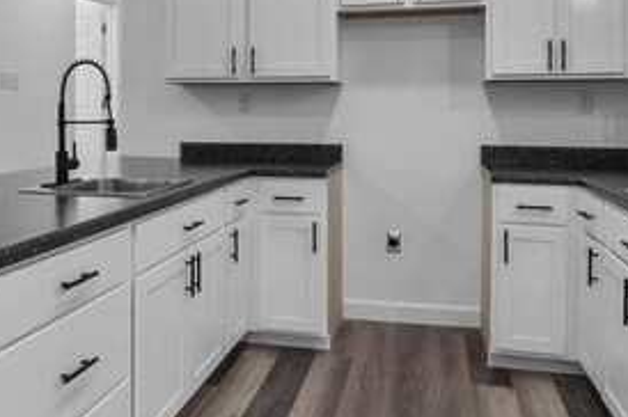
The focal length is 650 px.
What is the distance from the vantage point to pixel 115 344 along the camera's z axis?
1.96 meters

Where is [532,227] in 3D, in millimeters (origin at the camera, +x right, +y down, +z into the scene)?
(1001, 70, 3125)

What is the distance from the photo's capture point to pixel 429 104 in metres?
3.69

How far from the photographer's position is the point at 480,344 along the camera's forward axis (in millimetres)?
3577

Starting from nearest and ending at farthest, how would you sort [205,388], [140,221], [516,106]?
1. [140,221]
2. [205,388]
3. [516,106]

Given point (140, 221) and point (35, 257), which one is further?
point (140, 221)

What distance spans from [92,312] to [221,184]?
3.66 feet

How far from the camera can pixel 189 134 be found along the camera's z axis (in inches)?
156

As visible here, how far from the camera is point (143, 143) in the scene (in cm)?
405

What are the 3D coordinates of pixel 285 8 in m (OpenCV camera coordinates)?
(-0.16, -1.09, 3.39)

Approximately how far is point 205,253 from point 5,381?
50.9 inches

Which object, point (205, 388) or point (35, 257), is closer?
point (35, 257)

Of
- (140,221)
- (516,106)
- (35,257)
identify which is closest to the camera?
(35,257)

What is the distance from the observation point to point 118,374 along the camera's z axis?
6.54ft

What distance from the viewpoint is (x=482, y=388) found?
3057mm

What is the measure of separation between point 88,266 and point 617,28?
2.73 metres

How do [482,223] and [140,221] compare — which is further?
[482,223]

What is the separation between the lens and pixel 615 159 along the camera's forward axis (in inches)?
140

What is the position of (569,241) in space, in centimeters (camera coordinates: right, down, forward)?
(115, 13, 309)

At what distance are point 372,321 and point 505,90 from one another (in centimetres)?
151

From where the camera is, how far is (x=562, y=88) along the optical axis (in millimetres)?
3559

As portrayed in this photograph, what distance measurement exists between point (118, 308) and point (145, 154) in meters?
2.23

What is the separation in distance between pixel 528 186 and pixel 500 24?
2.76 ft
